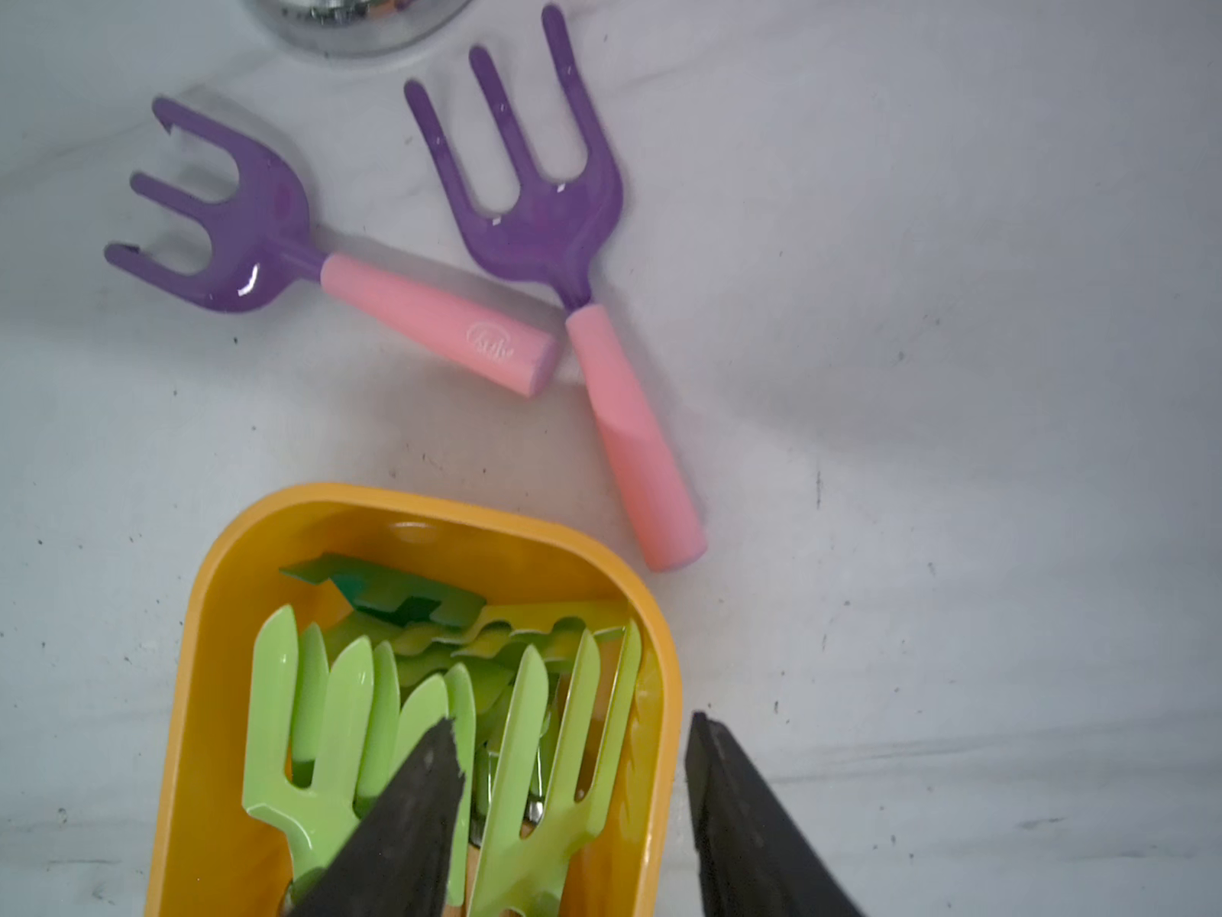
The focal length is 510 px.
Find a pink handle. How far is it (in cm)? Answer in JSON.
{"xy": [650, 479], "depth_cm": 19.7}
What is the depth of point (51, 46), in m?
0.249
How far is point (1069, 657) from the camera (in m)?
0.200
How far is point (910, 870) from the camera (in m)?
0.206
